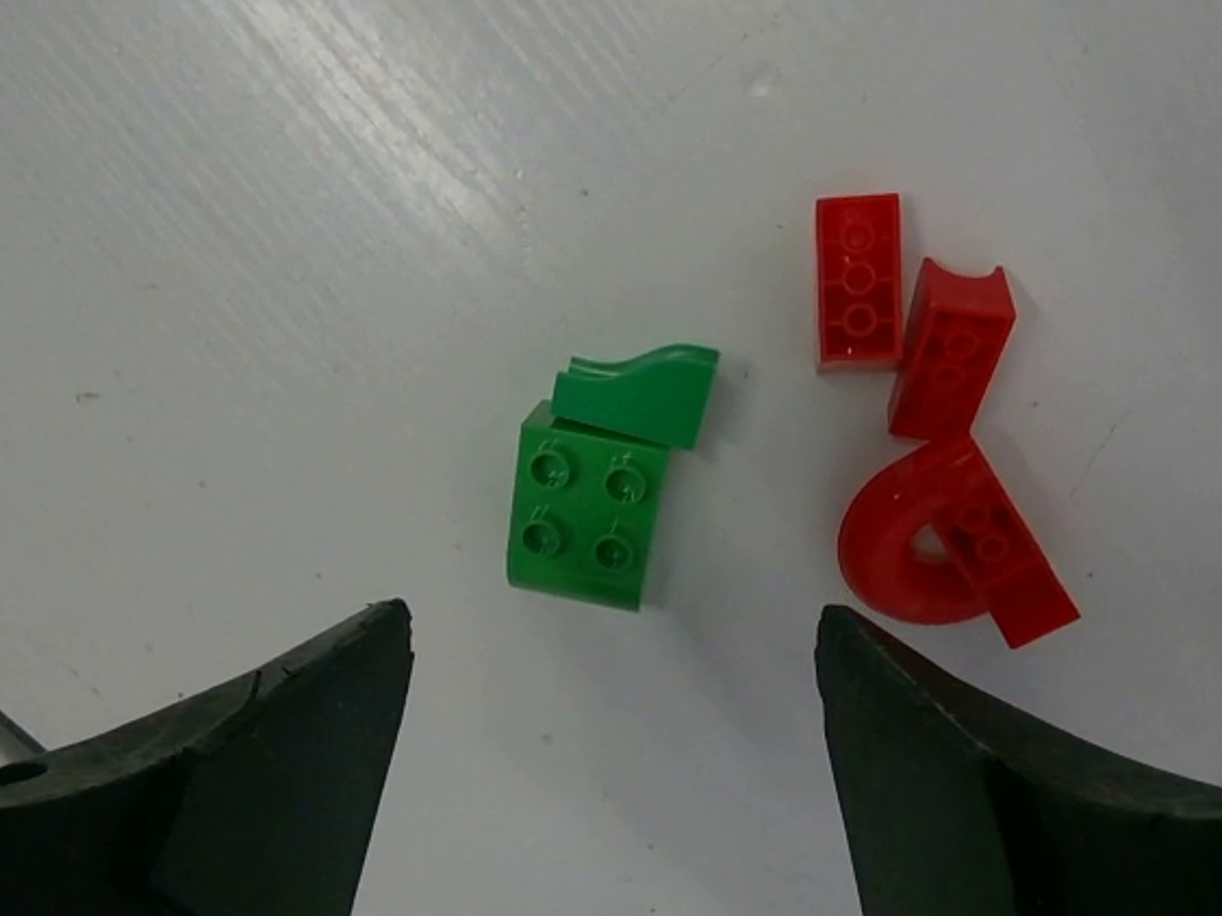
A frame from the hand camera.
Input: Find the depth of the red legos @ (949, 350). Report lengths in cm.
Output: Looking through the camera, the red legos @ (949, 350) is about 16.4 centimetres away.
Input: Tell me the width of the red legos @ (949, 350) in the real world. Report lengths in cm.
Output: To grasp the red legos @ (949, 350), the gripper must open about 1.8 centimetres.
Input: The red legos @ (949, 350) length? Report lengths in cm.
Output: Based on the photo, the length of the red legos @ (949, 350) is estimated at 3.2 centimetres.
Input: Estimate the true distance between the table @ (255, 261) and the red legos @ (949, 350). Report lengths in cm.
Output: A string stretched from the table @ (255, 261) to the red legos @ (949, 350) would measure 15.1 centimetres.
Input: how far away is the table @ (255, 261) from the camera in this shot
Report lengths in cm.
Output: The range from the camera to the table @ (255, 261) is 19.1 centimetres.
